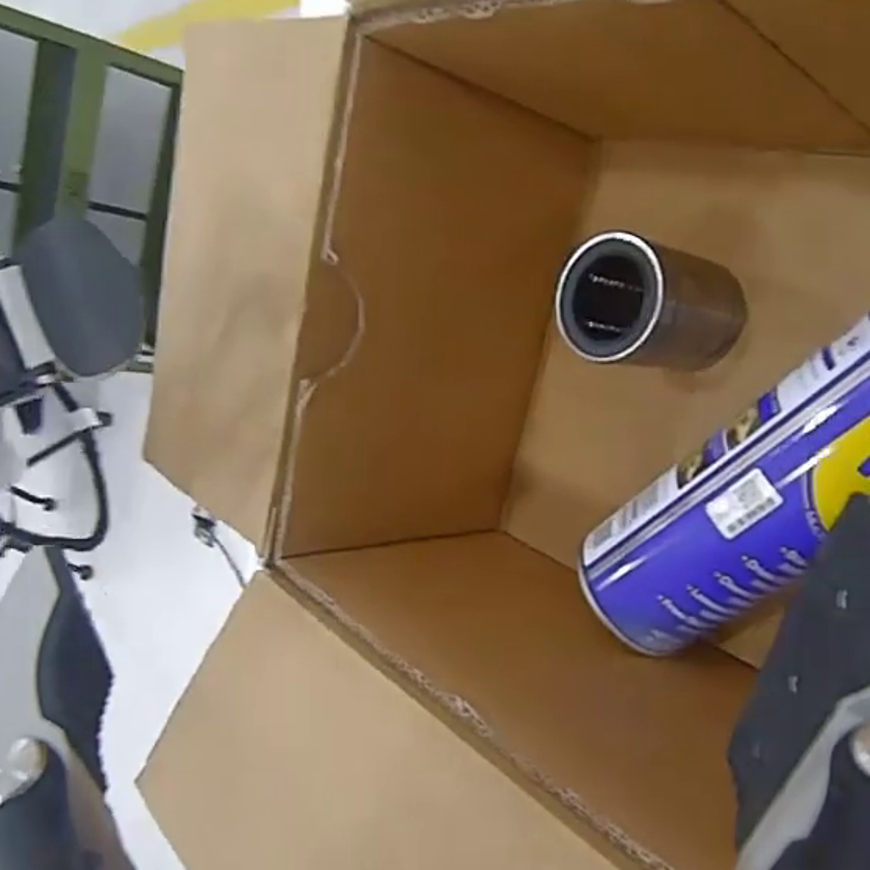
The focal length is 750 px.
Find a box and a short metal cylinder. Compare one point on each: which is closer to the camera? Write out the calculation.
Box: at (850, 21), depth ≈ 17.7 cm
Short metal cylinder: at (636, 302), depth ≈ 31.0 cm
Depths: 17.7 < 31.0
Answer: box
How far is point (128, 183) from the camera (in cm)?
170.1
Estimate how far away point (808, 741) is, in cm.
8.1
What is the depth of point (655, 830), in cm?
22.5
